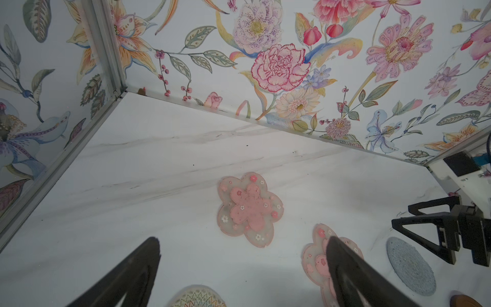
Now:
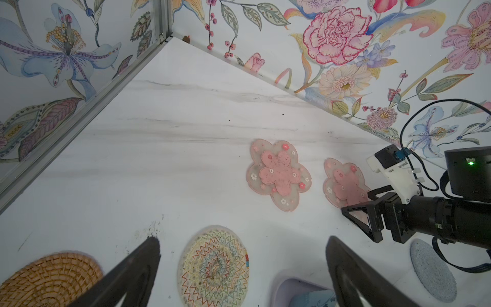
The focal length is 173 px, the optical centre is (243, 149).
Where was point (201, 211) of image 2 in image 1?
[172, 274]
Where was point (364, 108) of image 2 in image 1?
[321, 122]
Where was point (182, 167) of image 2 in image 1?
[147, 229]
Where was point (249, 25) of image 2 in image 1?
[200, 70]
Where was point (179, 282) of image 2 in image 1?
out of view
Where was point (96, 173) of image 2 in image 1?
[46, 265]
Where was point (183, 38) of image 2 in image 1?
[138, 91]
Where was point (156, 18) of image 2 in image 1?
[107, 77]
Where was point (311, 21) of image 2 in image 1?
[255, 59]
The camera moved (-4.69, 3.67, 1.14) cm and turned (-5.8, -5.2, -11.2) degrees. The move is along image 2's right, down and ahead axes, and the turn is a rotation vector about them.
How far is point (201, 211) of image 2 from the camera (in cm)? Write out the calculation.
Same point in image 1: (172, 274)
Lens distortion: small, but non-square pixels can throw off triangulation
Depth by eye ≈ 28.6 cm
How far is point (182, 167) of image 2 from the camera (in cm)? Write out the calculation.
Same point in image 1: (147, 229)
Lens distortion: small
Without the rotation = (147, 229) rotated by (5.8, 5.2, 11.2) degrees = (159, 189)
Parallax in x = 159 - 182 = -23 px
Pixels from centre = 159 - 243 = -84 px
Depth = (focal length × move right - pixels from centre × move ahead) / parallax = (173 × (-4.69) - (-84) × 1.14) / (-23) = (-811.37 - (-95.76)) / (-23) = -715.61 / (-23) = 31.1 cm
